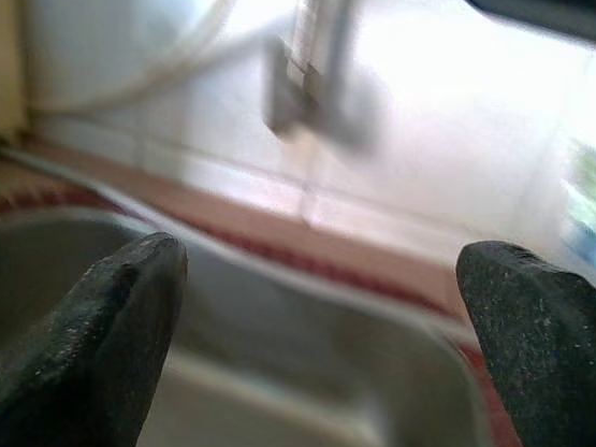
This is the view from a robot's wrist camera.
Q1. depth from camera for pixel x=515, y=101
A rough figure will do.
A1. 36 cm.

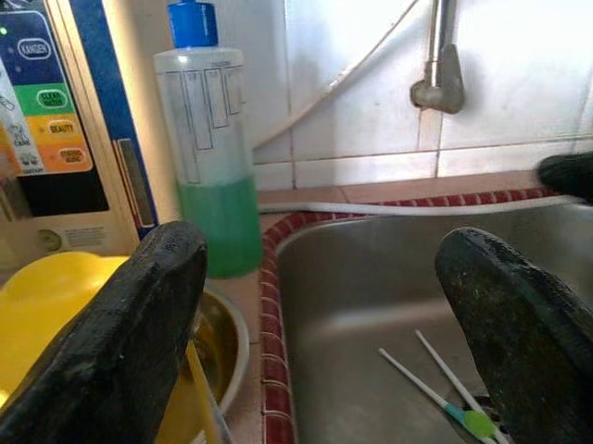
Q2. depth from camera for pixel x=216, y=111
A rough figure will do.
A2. 25 cm.

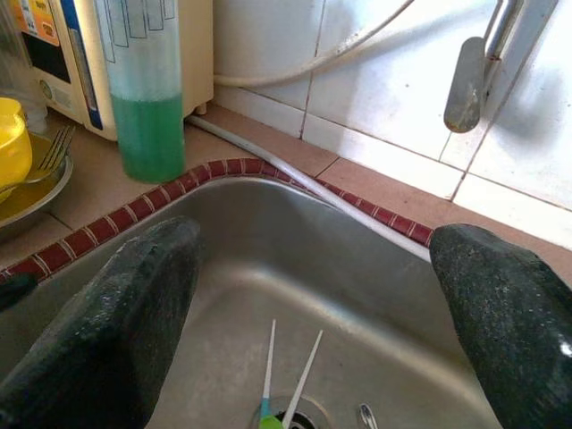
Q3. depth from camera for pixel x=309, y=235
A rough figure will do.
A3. 40 cm.

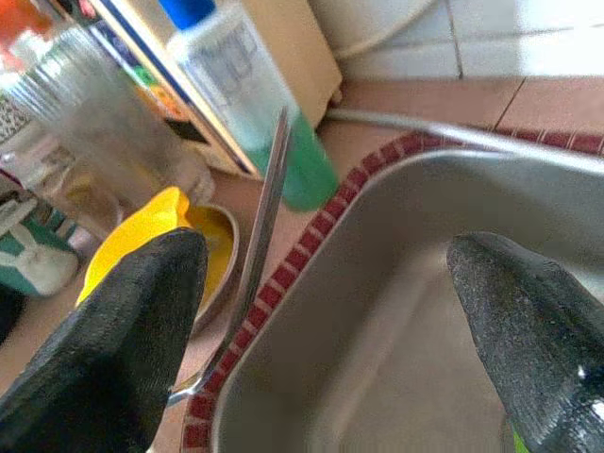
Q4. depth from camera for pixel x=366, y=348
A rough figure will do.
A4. 40 cm.

